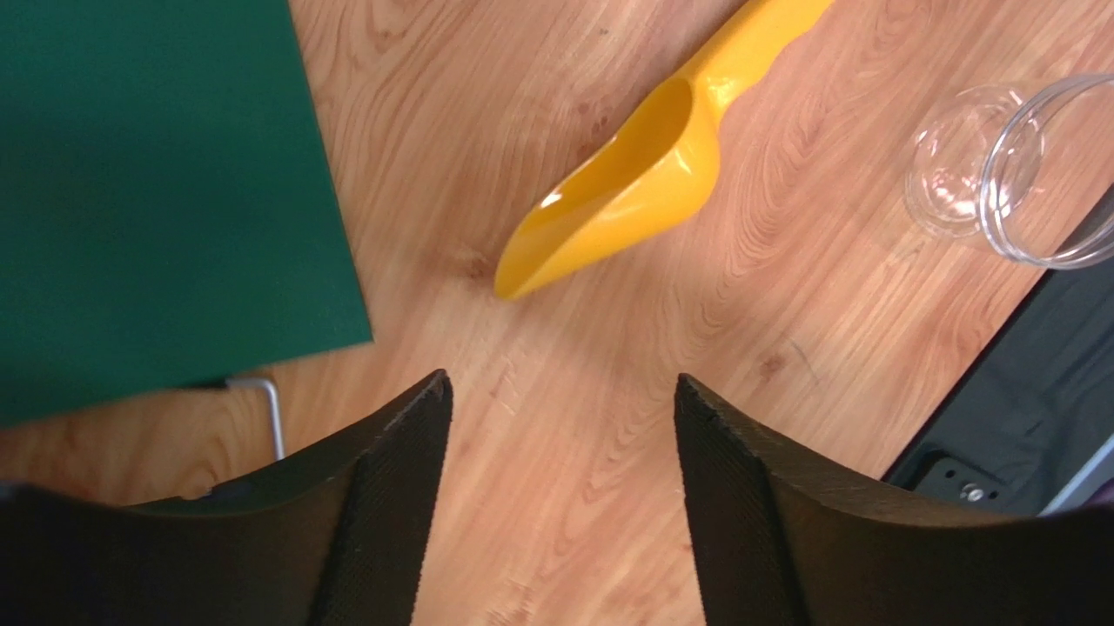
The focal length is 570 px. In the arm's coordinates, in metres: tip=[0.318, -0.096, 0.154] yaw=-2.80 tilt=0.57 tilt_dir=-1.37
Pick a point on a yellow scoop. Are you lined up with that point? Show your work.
Yellow scoop: at (636, 189)
Spot straight below the gripper: (538, 266)
Offset right in the picture ≈ 0.035 m
Offset up in the picture ≈ 0.045 m
Picture right, in the arm's axes = (cos(yaw), sin(yaw)) = (cos(-2.80), sin(-2.80)) = (-0.942, -0.335)
Picture up, in the arm's axes = (-sin(yaw), cos(yaw)) = (0.335, -0.942)
Move = offset right * picture right + offset up * picture up = 0.035 * (-0.942, -0.335) + 0.045 * (0.335, -0.942) = (-0.018, -0.054) m
Target = tip + move = (0.318, -0.096) + (-0.018, -0.054) = (0.300, -0.150) m
Distance to move = sqrt((-0.018)^2 + (-0.054)^2) = 0.057 m
Lined up (within 0.02 m)? 0.057 >= 0.02, so no
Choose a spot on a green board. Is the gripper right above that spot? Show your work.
Green board: at (179, 283)
Spot straight below the gripper: (538, 266)
Offset right in the picture ≈ -0.161 m
Offset up in the picture ≈ 0.001 m
Picture right, in the arm's axes = (cos(yaw), sin(yaw)) = (cos(-2.80), sin(-2.80)) = (-0.942, -0.335)
Picture up, in the arm's axes = (-sin(yaw), cos(yaw)) = (0.335, -0.942)
Move = offset right * picture right + offset up * picture up = -0.161 * (-0.942, -0.335) + 0.001 * (0.335, -0.942) = (0.152, 0.053) m
Target = tip + move = (0.318, -0.096) + (0.152, 0.053) = (0.470, -0.043) m
Distance to move = sqrt(0.152^2 + 0.053^2) = 0.161 m
Lined up (within 0.02 m)? 0.161 >= 0.02, so no
